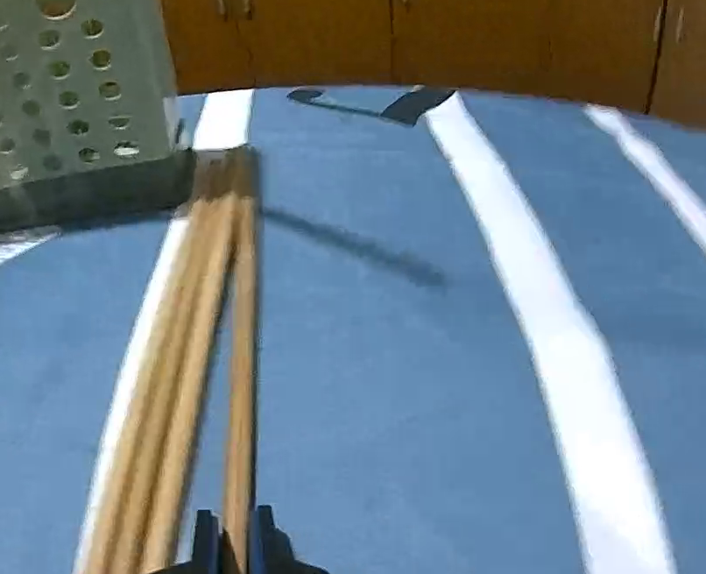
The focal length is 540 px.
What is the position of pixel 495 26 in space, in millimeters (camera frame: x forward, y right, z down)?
(1299, 409, -705)

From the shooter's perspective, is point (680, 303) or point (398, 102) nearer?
point (680, 303)

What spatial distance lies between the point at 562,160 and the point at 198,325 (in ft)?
0.741

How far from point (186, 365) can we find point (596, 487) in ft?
0.424

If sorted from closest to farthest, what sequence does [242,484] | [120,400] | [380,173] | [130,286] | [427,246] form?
[242,484] → [120,400] → [130,286] → [427,246] → [380,173]

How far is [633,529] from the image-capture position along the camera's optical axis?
0.126 m

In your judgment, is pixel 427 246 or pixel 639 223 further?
pixel 639 223

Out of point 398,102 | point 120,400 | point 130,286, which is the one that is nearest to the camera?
point 120,400

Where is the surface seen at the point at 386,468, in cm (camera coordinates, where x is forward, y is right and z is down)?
(13.9, 1.0, 4.8)

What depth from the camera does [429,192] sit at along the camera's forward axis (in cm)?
24.8

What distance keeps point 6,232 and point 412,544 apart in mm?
233

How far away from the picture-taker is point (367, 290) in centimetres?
19.4

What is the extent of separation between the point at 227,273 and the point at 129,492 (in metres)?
0.093

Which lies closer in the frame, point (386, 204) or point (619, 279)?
point (619, 279)

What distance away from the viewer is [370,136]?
29.2 cm

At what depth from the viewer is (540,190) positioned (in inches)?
10.19

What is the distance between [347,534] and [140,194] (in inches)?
7.00

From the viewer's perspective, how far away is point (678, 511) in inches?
5.15

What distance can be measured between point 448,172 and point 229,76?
123.6cm

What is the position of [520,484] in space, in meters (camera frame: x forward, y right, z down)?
(0.137, 0.048, 0.051)

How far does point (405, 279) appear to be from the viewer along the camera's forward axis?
7.86 inches

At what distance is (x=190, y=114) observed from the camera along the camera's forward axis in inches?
12.47

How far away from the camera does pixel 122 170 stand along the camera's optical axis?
0.222m
